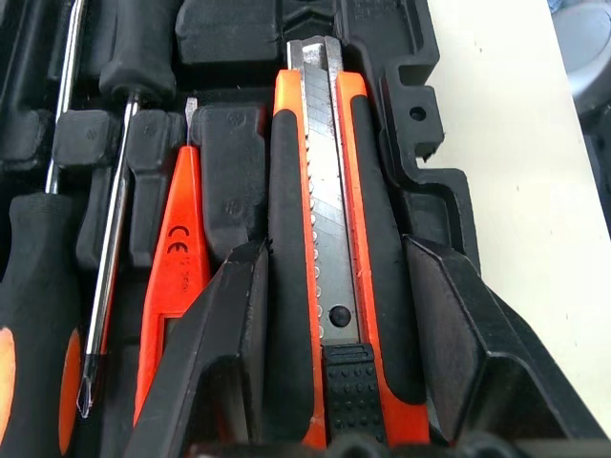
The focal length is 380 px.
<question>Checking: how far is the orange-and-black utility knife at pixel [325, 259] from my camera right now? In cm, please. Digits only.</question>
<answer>9.3</answer>
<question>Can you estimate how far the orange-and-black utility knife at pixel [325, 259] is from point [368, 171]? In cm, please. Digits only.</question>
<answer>2.6</answer>
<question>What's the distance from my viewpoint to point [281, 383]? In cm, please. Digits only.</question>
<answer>7.7</answer>
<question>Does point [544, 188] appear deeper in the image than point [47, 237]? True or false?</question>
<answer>true</answer>
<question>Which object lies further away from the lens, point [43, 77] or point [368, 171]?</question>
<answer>point [43, 77]</answer>
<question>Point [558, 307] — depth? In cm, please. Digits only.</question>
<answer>11.8</answer>
